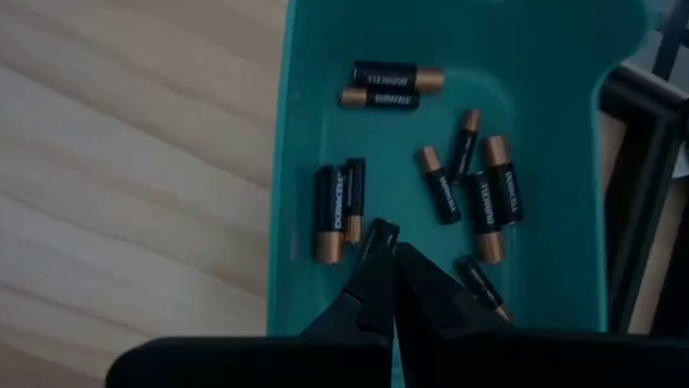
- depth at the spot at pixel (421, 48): 18.3 cm
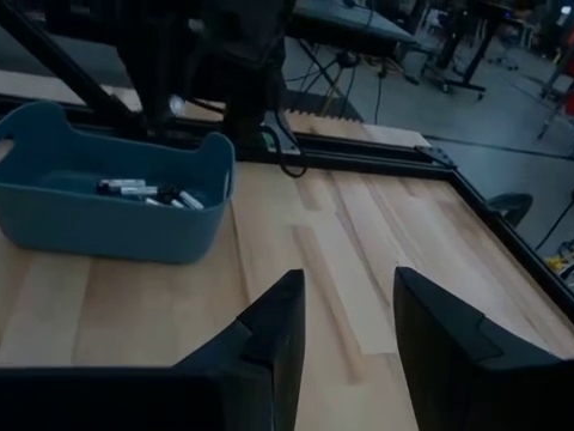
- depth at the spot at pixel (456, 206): 60.0 cm
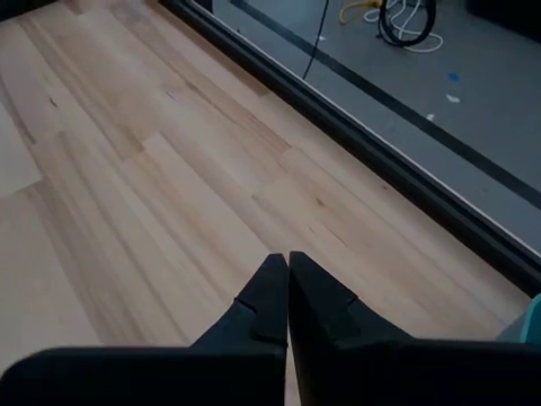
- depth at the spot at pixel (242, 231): 31.4 cm
